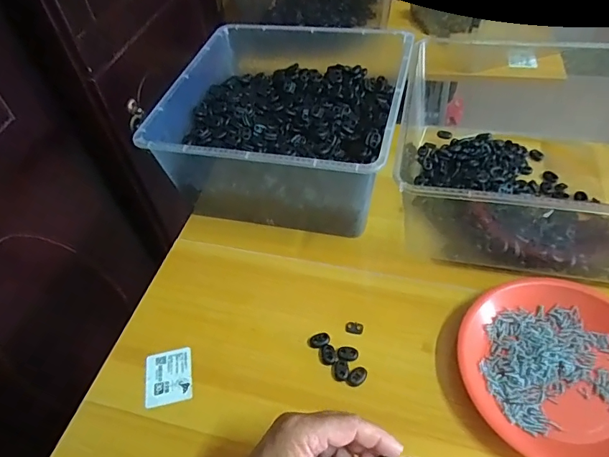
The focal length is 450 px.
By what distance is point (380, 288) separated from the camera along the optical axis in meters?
0.542

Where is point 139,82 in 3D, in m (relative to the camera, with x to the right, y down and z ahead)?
(-0.247, -0.219, 0.674)

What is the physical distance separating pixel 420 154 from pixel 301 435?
45.4cm

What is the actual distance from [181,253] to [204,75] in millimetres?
274

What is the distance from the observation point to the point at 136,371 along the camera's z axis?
1.617 ft

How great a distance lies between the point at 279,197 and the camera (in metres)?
0.571

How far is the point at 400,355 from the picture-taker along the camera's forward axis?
0.479 metres

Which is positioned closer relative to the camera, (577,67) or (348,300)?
(348,300)

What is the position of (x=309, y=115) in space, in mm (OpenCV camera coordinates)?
(7, -162, 644)

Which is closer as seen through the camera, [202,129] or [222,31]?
[202,129]

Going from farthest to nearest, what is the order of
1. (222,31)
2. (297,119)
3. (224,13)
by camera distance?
(224,13)
(222,31)
(297,119)

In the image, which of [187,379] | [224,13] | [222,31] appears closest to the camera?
[187,379]

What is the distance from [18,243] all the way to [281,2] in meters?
0.785

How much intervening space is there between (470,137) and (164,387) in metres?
0.540

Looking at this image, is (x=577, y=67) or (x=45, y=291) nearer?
(x=45, y=291)

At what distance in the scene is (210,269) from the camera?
0.570 metres

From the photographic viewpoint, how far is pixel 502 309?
1.616 feet

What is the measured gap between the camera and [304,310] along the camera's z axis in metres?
0.525

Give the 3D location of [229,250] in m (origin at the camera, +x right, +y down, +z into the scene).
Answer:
(-0.098, 0.029, 0.590)

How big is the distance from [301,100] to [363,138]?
136 mm

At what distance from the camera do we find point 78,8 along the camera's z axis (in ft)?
1.776

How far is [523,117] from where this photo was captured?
5.016 ft

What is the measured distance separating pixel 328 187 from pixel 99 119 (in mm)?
339
